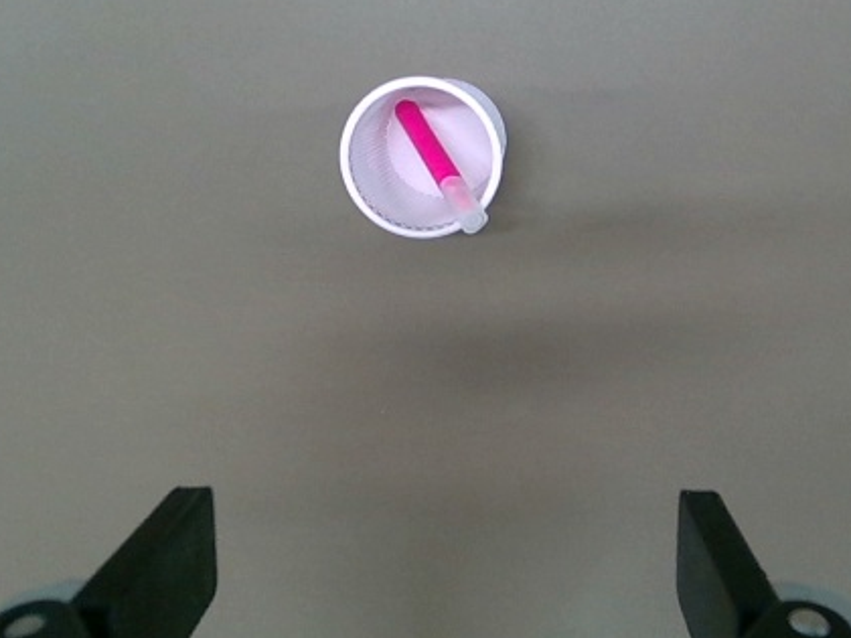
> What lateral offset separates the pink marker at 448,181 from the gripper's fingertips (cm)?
1.9 to the left
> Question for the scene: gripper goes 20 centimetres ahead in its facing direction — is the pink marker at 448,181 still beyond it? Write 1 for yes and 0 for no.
1
